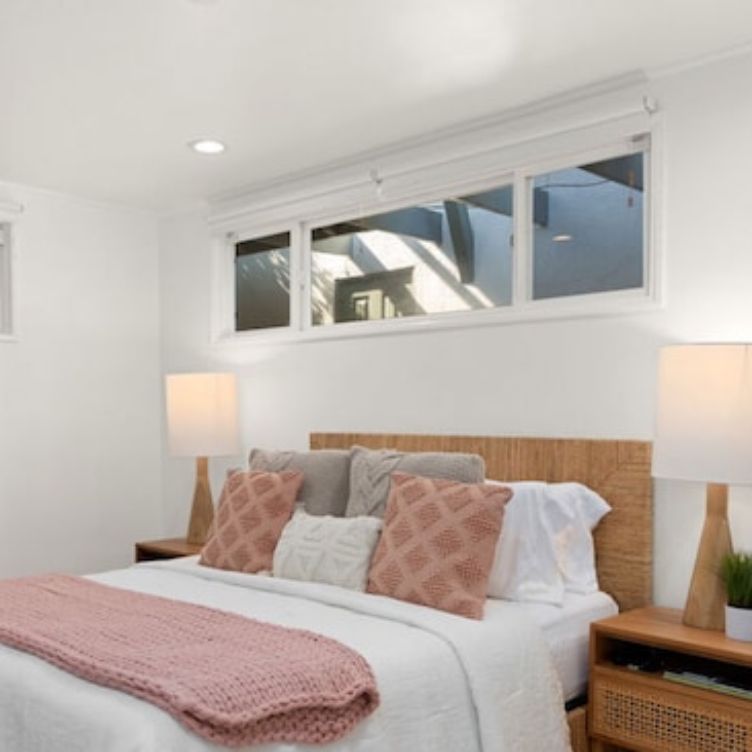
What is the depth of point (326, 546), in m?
3.010
